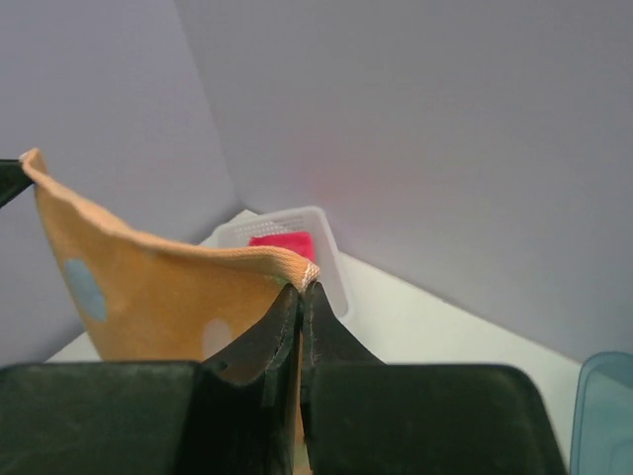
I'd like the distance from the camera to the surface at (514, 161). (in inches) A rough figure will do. around 22 in
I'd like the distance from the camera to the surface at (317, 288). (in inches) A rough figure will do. around 5 in
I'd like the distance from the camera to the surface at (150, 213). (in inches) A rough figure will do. around 37 in
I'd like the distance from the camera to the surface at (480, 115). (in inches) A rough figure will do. around 21 in
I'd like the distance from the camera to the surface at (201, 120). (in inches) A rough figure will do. around 38 in
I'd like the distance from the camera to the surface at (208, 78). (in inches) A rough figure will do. around 35 in
